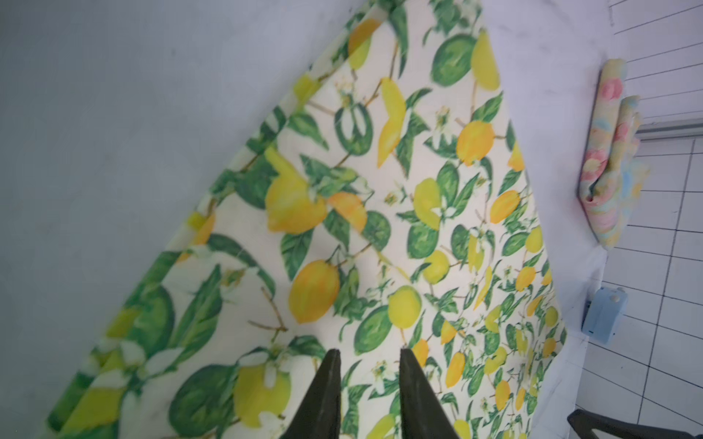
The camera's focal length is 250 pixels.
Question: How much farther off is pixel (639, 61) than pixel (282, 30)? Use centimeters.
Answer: Roughly 32.8cm

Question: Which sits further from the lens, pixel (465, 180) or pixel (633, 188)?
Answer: Pixel (633, 188)

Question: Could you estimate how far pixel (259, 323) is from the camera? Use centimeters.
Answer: Roughly 9.2cm

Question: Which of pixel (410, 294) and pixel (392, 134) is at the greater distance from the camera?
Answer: Pixel (410, 294)

